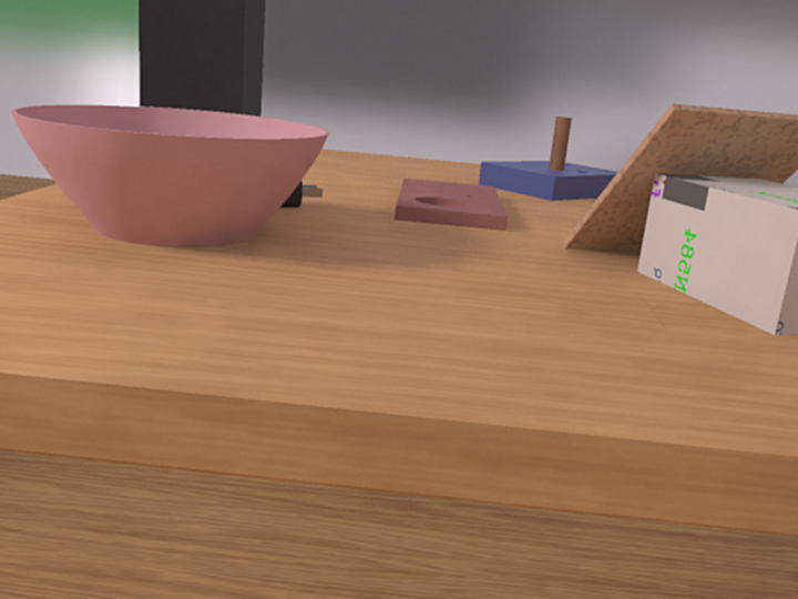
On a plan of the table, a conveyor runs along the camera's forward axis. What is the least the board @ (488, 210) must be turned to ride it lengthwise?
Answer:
1°
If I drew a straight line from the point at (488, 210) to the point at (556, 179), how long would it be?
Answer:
15.9 centimeters
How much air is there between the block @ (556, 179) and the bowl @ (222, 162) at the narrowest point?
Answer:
27.1 centimeters
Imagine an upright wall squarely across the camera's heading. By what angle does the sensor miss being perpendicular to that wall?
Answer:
73°
